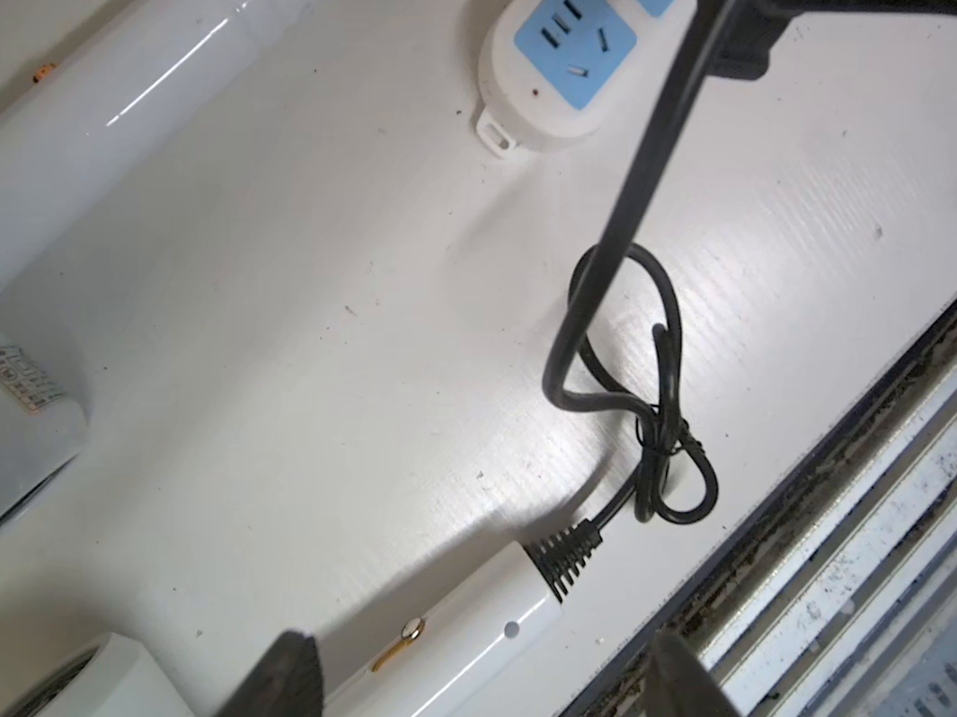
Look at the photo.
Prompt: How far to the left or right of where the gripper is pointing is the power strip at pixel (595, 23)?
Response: Right 4.0 centimetres.

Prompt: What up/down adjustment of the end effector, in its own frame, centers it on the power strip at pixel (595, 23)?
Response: Up 8.0 centimetres.

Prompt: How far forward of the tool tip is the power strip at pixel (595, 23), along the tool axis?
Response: Roughly 16.9 centimetres.

